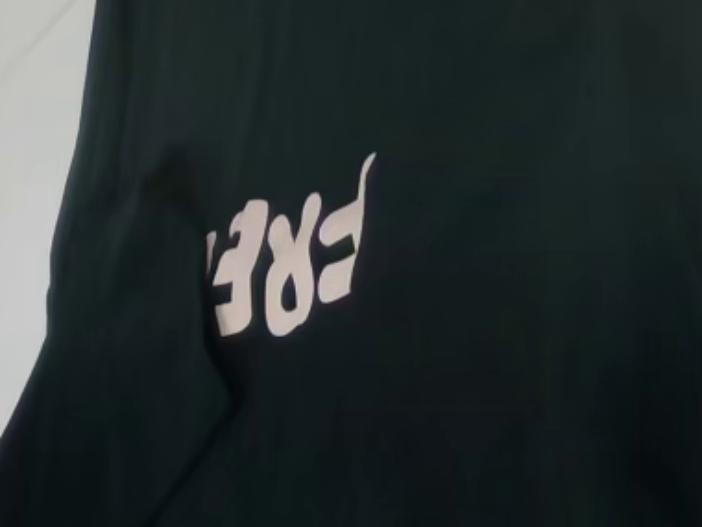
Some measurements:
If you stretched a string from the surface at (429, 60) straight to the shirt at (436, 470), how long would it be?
About 13.5 cm.
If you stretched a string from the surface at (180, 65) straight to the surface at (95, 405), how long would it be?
About 16.6 cm.
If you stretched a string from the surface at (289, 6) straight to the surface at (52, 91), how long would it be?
About 31.8 cm.
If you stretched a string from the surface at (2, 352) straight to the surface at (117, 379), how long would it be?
About 22.1 cm.
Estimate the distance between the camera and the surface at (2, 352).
About 66.8 cm.
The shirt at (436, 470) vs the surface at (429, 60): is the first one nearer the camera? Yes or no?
Yes.
